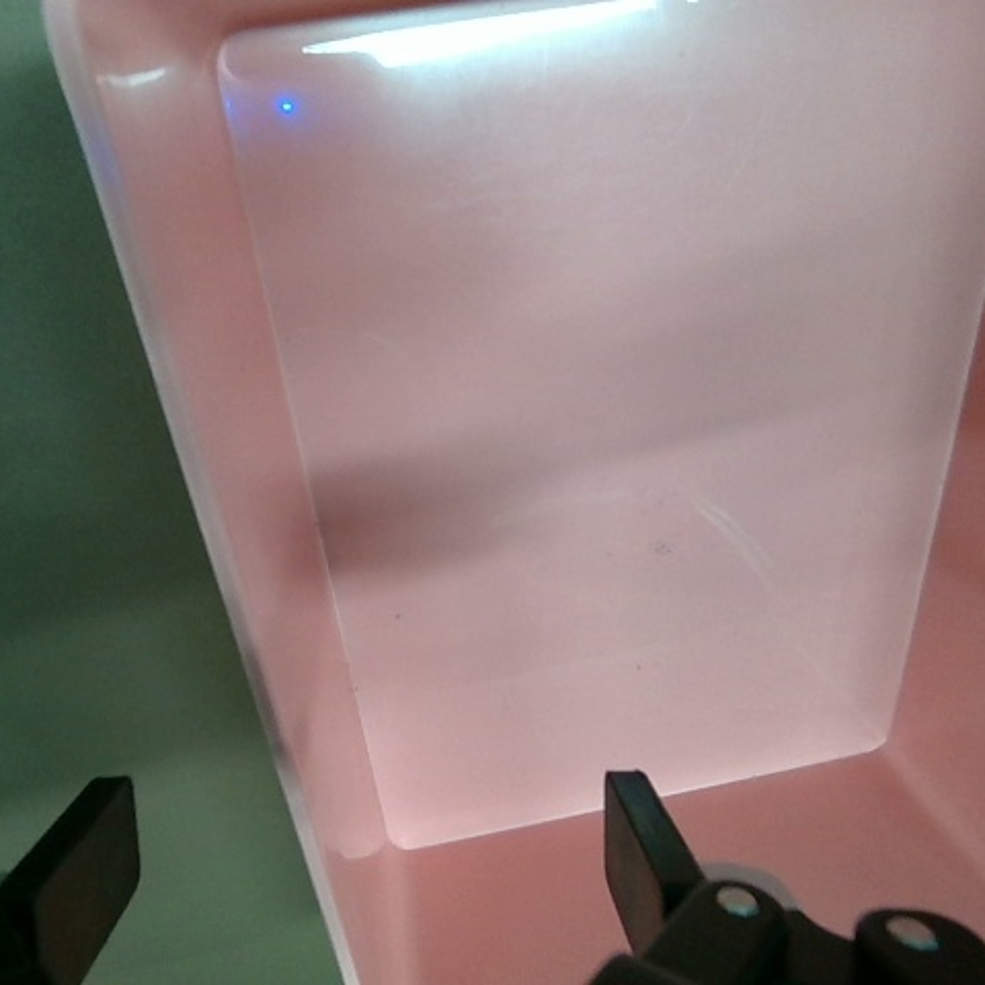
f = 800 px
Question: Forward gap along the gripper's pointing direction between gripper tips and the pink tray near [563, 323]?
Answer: Approximately 76 millimeters.

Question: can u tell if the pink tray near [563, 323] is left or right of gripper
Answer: Right.

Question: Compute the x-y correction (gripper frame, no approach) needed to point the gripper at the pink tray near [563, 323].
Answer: Right by 52 millimeters, up by 101 millimeters.

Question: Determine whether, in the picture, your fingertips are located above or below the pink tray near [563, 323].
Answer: Below.

